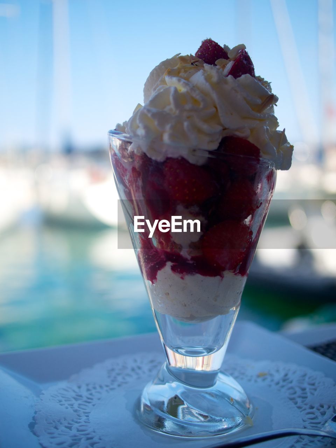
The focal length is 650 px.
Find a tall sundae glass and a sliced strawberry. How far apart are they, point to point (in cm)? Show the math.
Tall sundae glass: at (195, 235), depth ≈ 37.2 cm
Sliced strawberry: at (187, 182), depth ≈ 36.2 cm
Difference across the image ≈ 3.1 cm
Depth difference = 37.2 − 36.2 = 1.0 cm
Straight-line distance = √(difference across the image² + depth difference²) = √(3.1² + 1.0²) = 3.3 cm
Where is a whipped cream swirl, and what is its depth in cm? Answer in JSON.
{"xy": [205, 111], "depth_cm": 37.3}
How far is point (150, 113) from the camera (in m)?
0.37
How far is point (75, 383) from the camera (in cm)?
43.7
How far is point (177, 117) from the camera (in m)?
0.37
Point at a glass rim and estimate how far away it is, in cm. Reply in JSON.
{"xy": [193, 151], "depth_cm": 36.2}
